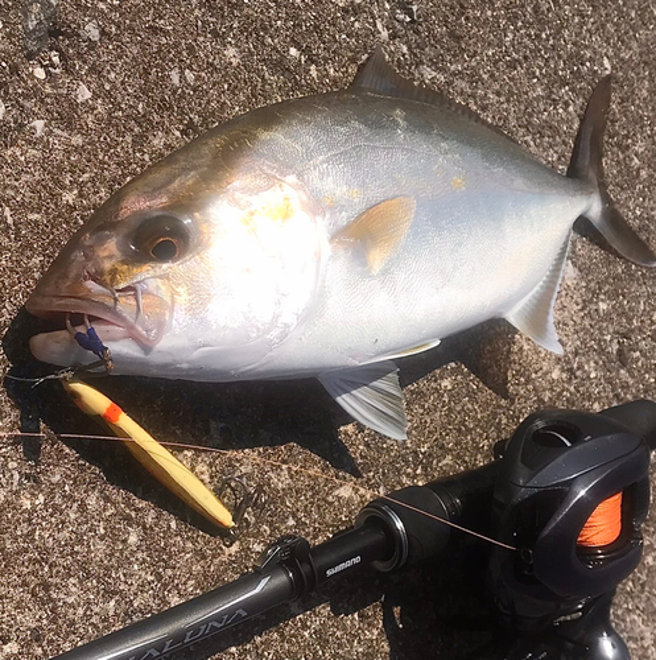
Q1. The fishing lure seen at (151, 453) length in centimetres? Digits only.
A1. 9.8

Q2. The fish seen at (328, 243) width in centimetres? Digits only.
A2. 14.3

Q3. Give me the depth of the fishing lure seen at (151, 453). In centimetres, please. Digits only.
A3. 45.9

Q4. How long does the fish seen at (328, 243) measure from end to end in centimetres? Digits only.
A4. 25.8

